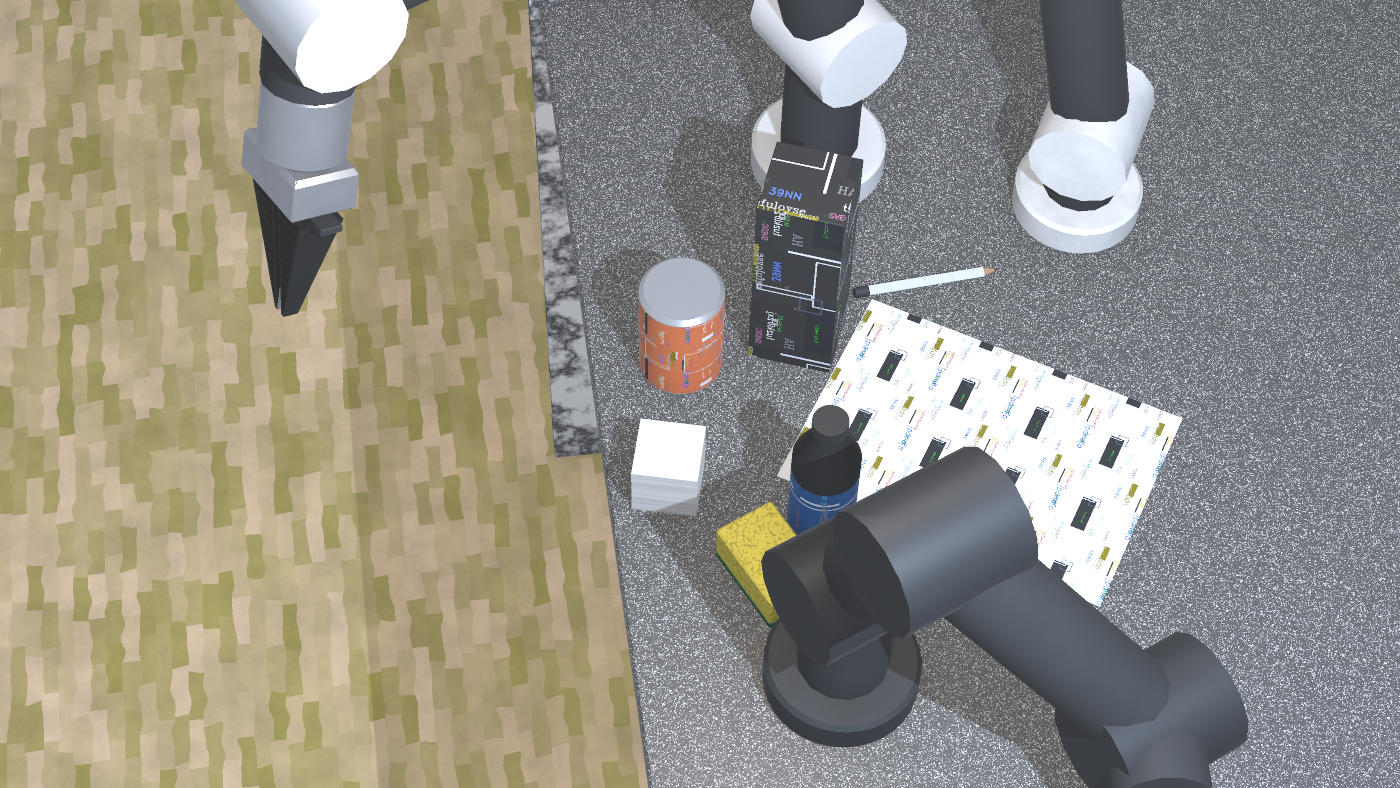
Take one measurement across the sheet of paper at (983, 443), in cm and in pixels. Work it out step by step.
True size ≈ 29.6 cm
Edges: (830, 376), (1140, 512)
Size in the image = √((1140 − 830)² + (512 − 376)²) = 339 px
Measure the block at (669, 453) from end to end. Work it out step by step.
True size ≈ 7.8 cm
Edges: (662, 512), (673, 422)
Size in the image = √((673 − 662)² + (512 − 422)²) = 91 px
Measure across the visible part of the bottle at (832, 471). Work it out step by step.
True size ≈ 5.5 cm
Edges: (791, 467), (859, 474)
Size in the image = √((859 − 791)² + (474 − 467)²) = 68 px
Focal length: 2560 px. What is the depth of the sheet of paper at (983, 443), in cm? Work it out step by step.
Distance = focal length × true size ÷ size in the image = 2560 × 29.6 ÷ 339 = 223.5 cm
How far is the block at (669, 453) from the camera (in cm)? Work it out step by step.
Distance = focal length × true size ÷ size in the image = 2560 × 7.8 ÷ 91 = 219.4 cm
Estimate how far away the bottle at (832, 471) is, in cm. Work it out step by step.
Distance = focal length × true size ÷ size in the image = 2560 × 5.5 ÷ 68 = 207.1 cm
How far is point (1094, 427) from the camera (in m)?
2.24
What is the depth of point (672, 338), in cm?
218.3
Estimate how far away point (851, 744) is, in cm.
206.0
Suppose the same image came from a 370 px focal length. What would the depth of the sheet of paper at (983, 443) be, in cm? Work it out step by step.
Distance = focal length × true size ÷ size in the image = 370 × 29.6 ÷ 339 = 32.3 cm
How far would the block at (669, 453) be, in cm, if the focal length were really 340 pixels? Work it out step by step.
Distance = focal length × true size ÷ size in the image = 340 × 7.8 ÷ 91 = 29.1 cm
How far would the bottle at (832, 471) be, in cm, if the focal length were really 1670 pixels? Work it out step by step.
Distance = focal length × true size ÷ size in the image = 1670 × 5.5 ÷ 68 = 135.1 cm
